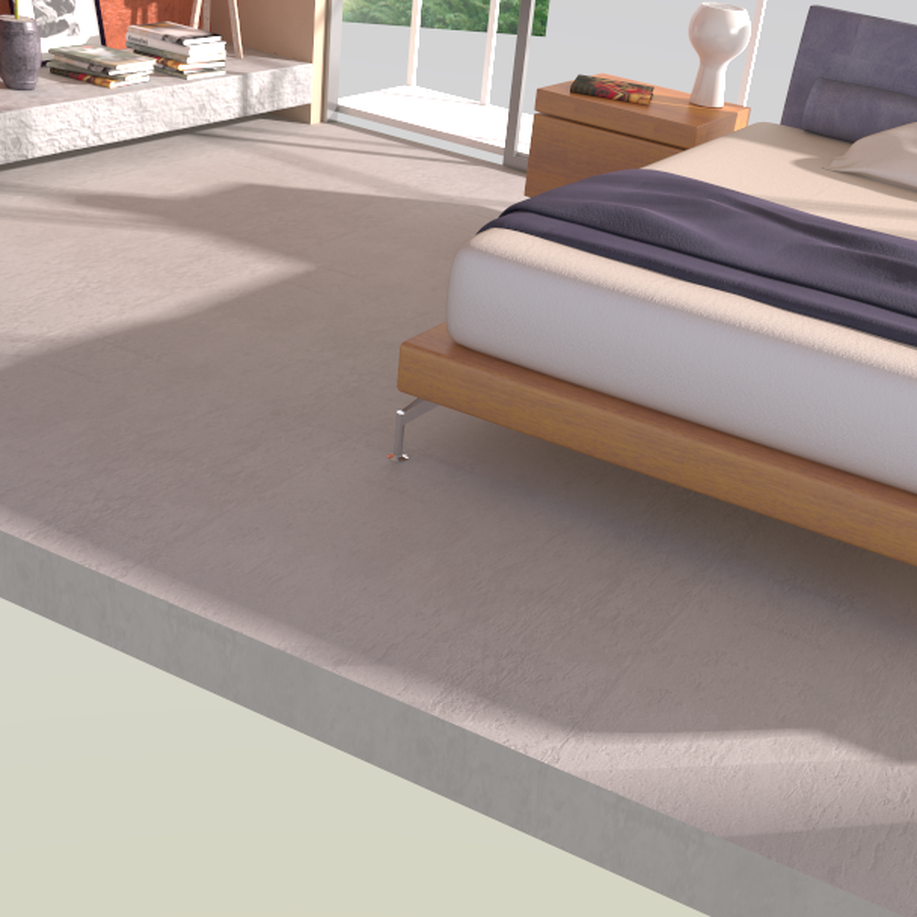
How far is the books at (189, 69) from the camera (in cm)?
560.7
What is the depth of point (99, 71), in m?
5.283
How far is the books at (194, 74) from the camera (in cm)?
561.4
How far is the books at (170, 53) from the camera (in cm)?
558.0
